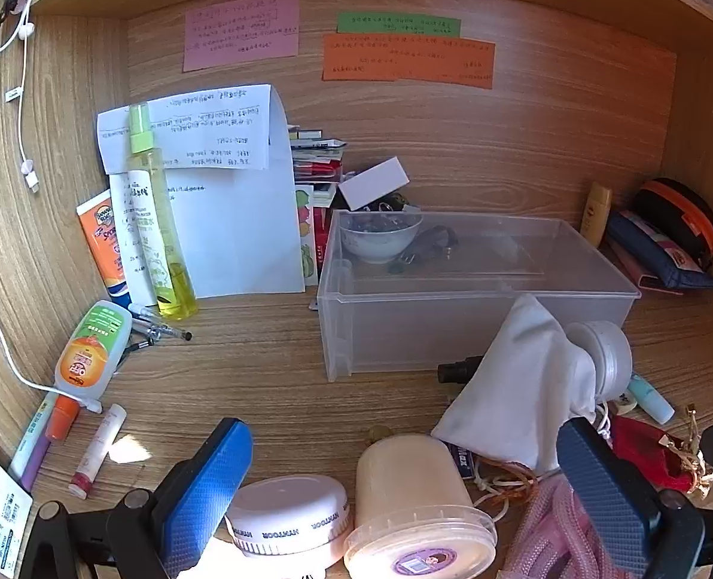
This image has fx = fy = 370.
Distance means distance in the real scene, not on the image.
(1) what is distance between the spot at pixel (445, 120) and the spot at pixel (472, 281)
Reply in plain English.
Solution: My estimate is 207 mm.
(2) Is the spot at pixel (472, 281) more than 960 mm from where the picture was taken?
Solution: no
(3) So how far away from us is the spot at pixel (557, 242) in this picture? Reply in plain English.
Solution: It's about 375 mm away.
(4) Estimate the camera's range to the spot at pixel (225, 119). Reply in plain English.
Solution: About 259 mm.
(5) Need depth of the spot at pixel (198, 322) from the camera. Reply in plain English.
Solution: Its depth is about 350 mm.
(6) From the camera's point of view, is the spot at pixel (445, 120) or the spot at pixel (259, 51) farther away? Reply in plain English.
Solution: The farther one is the spot at pixel (445, 120).
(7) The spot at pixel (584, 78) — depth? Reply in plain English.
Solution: 372 mm.
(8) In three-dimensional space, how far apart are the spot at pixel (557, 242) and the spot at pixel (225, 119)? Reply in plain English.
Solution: That's roughly 363 mm.
